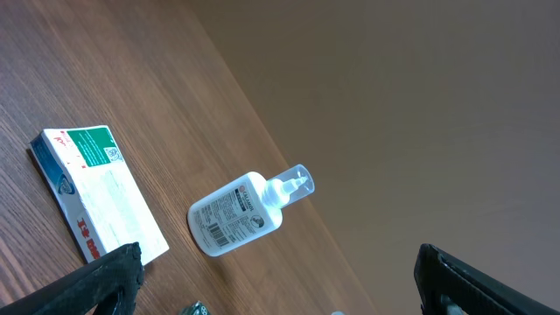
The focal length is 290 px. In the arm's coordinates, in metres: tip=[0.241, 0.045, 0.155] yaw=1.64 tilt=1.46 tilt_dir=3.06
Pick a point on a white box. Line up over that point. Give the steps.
White box: at (80, 161)
Going straight down, the gripper lands: below the image
Offset right in the image ≈ -0.050 m
Offset up in the image ≈ 0.109 m
Image right, in the arm's axes = (cos(yaw), sin(yaw)) = (cos(1.64), sin(1.64)) = (-0.069, 0.998)
Image up, in the arm's axes = (-sin(yaw), cos(yaw)) = (-0.998, -0.069)
Move = offset right × image right + offset up × image up = -0.050 × (-0.069, 0.998) + 0.109 × (-0.998, -0.069) = (-0.105, -0.057) m
Goal = tip + move = (0.241, 0.045) + (-0.105, -0.057) = (0.136, -0.012) m
Length of the move = √((-0.105)² + (-0.057)²) = 0.119 m
Lined up before moving (within 0.02 m)? 0.119 ≥ 0.02, so no
